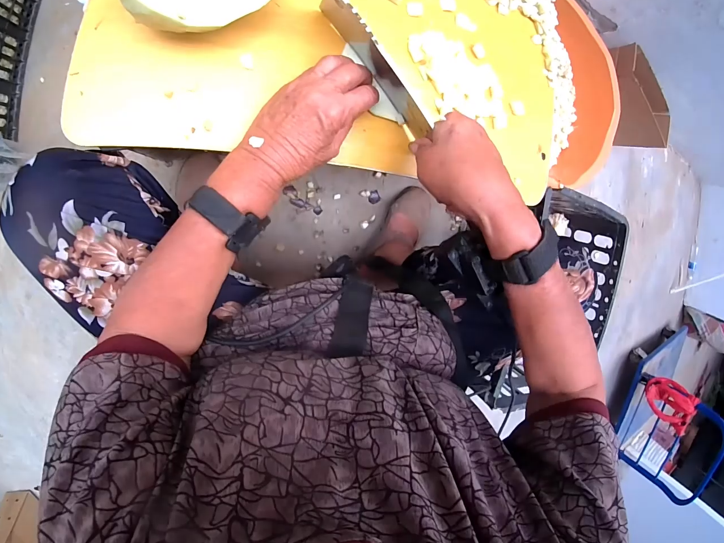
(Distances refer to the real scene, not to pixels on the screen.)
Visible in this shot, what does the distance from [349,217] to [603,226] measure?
651mm

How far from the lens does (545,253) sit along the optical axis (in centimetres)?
23.3

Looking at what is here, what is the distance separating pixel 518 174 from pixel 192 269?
0.404 m

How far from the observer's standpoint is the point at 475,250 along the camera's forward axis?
289 mm

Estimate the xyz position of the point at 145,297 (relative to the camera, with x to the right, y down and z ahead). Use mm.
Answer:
(-163, 20, 227)

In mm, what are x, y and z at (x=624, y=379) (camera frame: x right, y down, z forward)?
(1399, 553, 1383)

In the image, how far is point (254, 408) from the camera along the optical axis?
8.24 inches

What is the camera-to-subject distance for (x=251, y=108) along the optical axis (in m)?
0.291

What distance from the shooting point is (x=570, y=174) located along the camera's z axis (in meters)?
0.746

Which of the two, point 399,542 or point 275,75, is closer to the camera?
point 399,542

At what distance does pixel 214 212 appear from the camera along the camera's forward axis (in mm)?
250

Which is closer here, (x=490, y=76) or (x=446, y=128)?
(x=446, y=128)

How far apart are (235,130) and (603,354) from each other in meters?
1.614

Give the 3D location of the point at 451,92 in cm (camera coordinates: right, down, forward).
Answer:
(10.6, -20.1, 34.9)

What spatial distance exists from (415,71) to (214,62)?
20.9cm

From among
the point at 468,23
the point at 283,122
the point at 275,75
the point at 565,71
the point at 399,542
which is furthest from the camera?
the point at 565,71

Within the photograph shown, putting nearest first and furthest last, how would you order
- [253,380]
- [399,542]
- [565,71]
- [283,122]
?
[399,542]
[253,380]
[283,122]
[565,71]

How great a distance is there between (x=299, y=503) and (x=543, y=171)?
491 millimetres

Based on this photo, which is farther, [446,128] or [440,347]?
[440,347]

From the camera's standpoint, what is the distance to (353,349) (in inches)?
12.25

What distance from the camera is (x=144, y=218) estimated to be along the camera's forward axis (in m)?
0.257

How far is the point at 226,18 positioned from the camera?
0.676 feet

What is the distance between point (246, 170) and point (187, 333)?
14.0 cm
